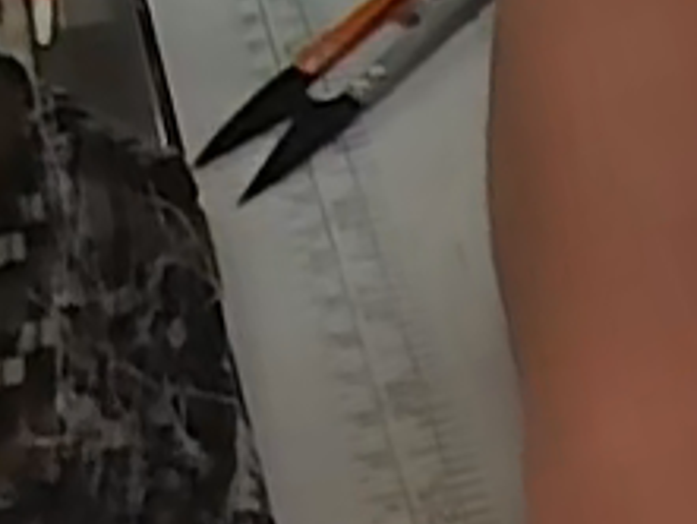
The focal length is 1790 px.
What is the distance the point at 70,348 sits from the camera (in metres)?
0.294

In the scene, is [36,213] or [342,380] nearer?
[36,213]

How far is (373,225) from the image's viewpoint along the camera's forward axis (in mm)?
376

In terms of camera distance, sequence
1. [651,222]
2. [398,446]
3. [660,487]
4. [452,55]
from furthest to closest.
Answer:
[452,55], [398,446], [651,222], [660,487]

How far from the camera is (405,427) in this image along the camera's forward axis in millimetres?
343

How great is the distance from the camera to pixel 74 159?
322mm

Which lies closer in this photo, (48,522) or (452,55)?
(48,522)

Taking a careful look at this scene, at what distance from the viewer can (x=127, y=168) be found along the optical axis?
13.14 inches

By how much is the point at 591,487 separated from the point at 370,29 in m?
0.176

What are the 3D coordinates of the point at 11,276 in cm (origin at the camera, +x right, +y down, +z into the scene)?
(-5.6, 0.2, 29.9)

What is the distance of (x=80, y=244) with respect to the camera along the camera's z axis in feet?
1.027

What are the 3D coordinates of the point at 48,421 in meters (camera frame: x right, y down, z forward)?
(-0.047, 0.025, 0.280)

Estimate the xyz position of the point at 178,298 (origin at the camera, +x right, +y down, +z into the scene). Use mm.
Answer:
(-31, 7, 323)

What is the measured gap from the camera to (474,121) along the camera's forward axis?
1.305ft

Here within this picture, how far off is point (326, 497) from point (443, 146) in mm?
94

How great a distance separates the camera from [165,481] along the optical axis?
29.5cm

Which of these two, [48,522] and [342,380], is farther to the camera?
[342,380]

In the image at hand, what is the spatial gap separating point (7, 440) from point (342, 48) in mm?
159

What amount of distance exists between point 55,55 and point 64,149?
0.296 ft

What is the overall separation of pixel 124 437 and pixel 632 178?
0.095 m

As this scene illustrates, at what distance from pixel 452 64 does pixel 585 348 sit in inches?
5.51

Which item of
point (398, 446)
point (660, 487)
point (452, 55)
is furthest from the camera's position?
point (452, 55)

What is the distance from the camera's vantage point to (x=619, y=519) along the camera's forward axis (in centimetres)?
24.8
